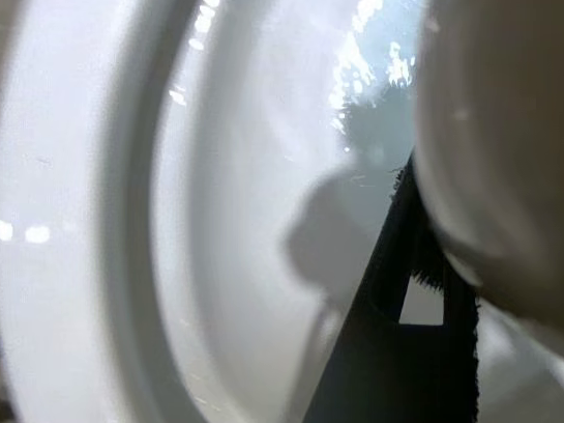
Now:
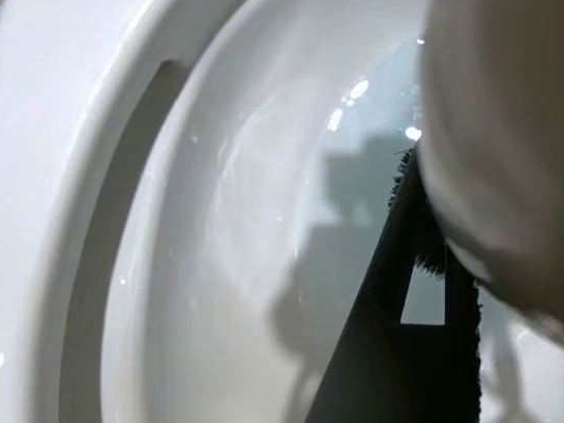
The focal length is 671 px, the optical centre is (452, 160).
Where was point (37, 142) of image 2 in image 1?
out of view
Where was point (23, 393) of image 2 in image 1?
[89, 172]
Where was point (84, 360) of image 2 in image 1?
[138, 162]
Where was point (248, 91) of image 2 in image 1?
out of view
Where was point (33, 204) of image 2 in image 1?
[107, 4]
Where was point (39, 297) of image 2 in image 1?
[107, 89]
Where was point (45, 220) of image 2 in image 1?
[116, 19]
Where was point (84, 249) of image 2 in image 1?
[145, 58]
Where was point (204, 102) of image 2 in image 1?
out of view
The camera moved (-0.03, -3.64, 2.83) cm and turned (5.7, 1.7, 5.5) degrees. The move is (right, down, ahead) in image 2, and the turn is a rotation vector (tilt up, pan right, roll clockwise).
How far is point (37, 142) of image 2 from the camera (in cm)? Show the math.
Match in image 1: out of view, so can't triangulate
Depth: about 23.1 cm
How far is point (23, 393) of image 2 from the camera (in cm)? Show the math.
Match in image 1: (89, 172)
Lens distortion: small
Without the rotation = (89, 172) rotated by (-5.7, -1.7, -5.5) degrees = (65, 277)
Disparity in y = 277 - 393 = -116 px
Pixels from centre = 277 - 160 = 117 px
Depth = (focal length * move down - pixels from centre * move ahead) / disparity = (671 * (-3.64) - 117 * 2.83) / (-116) = (-2442.44 - 331.11) / (-116) = -2773.55 / (-116) = 23.9 cm
